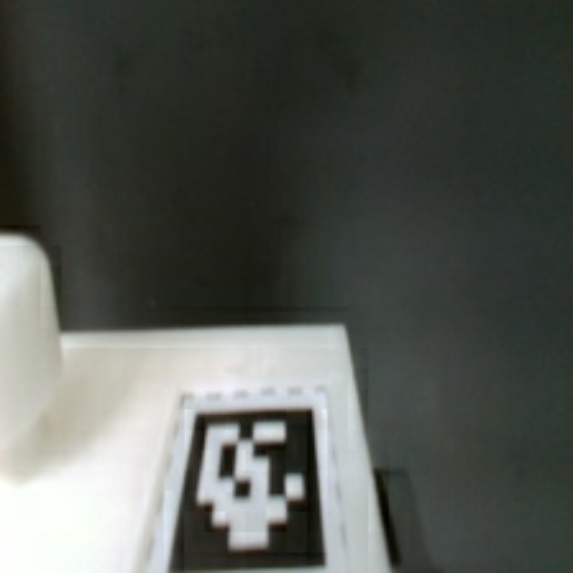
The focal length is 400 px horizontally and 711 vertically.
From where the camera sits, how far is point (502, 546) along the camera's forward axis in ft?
0.510

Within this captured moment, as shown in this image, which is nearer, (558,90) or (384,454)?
(558,90)

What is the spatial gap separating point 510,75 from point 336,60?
50mm

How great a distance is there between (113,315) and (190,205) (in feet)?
0.114

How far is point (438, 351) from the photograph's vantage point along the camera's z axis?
0.137 meters

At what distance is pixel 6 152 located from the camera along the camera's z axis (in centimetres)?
12.3

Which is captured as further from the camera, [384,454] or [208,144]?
[384,454]

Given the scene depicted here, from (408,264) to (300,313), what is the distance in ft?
0.118

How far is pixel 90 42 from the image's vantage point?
4.54 inches

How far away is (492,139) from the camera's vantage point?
4.75 inches

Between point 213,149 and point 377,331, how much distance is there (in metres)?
0.063

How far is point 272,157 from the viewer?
12.2 centimetres

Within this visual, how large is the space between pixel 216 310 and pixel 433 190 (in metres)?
0.072

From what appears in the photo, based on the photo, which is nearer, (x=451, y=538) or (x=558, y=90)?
(x=558, y=90)

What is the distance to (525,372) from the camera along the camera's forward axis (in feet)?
0.454

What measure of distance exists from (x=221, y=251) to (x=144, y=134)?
0.099ft

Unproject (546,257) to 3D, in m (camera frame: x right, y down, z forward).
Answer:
(0.081, -0.004, 0.129)

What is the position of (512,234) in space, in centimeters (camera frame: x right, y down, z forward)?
(7.0, -0.8, 12.7)

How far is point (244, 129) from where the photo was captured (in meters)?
0.121

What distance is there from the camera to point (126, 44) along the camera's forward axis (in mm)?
116

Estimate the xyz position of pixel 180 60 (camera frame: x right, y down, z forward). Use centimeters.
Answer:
(-3.2, -3.6, 11.6)
